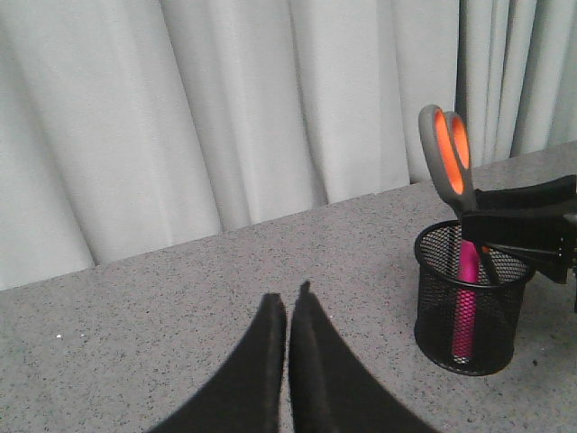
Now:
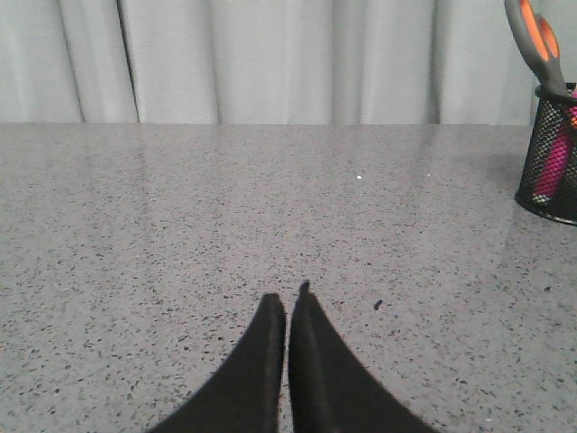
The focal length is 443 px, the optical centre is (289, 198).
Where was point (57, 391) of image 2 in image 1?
out of view
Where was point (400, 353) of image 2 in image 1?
out of view
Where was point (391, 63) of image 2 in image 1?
[269, 159]
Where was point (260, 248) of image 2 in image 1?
out of view
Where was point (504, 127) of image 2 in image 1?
[388, 195]
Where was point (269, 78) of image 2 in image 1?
[140, 198]
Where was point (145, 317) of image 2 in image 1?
out of view
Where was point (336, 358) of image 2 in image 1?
on the gripper
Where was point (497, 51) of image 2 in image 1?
[368, 128]
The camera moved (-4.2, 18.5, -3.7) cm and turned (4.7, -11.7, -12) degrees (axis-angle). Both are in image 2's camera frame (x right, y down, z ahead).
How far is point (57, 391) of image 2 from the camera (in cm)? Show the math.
In image 1: out of view, so can't triangulate
Depth by eye ≈ 20.1 cm
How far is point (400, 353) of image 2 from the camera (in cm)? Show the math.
In image 1: out of view, so can't triangulate
Depth by eye ≈ 22.4 cm
